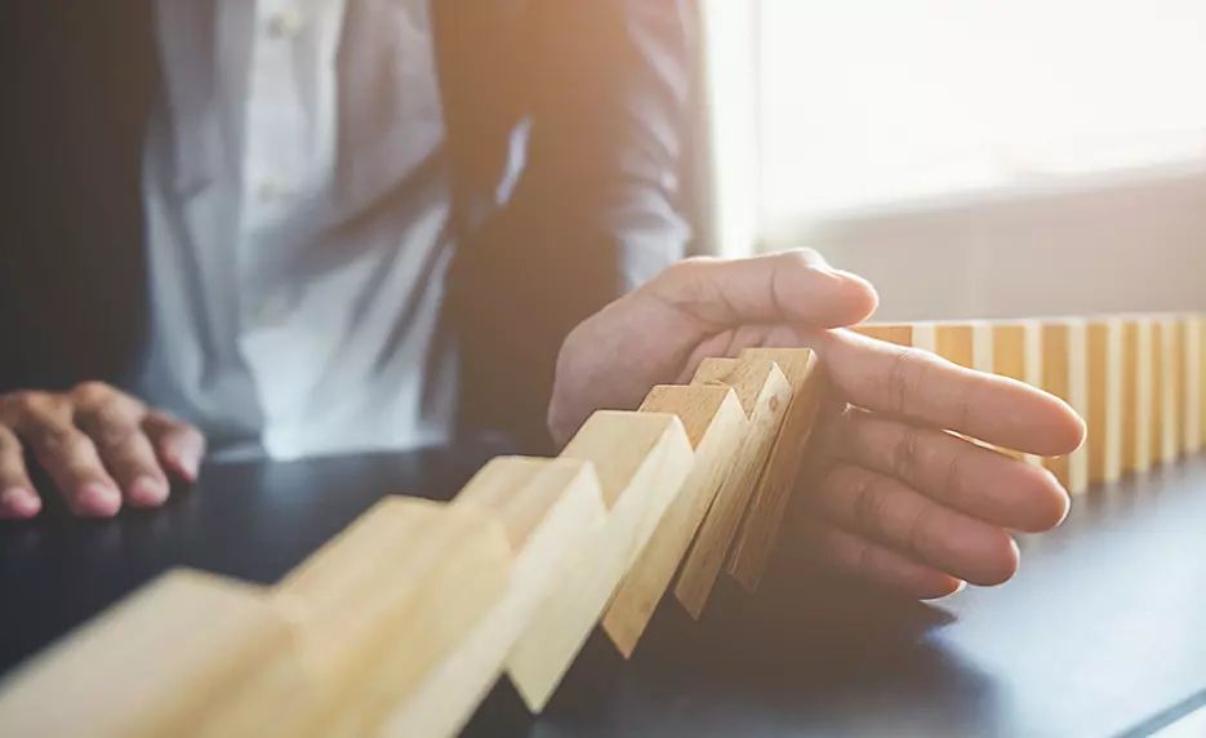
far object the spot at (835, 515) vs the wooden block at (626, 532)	spot at (835, 515)
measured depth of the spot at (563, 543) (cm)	28.8
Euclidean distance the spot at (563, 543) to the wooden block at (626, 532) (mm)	24
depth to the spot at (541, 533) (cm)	28.3
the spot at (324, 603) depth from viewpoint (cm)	25.5
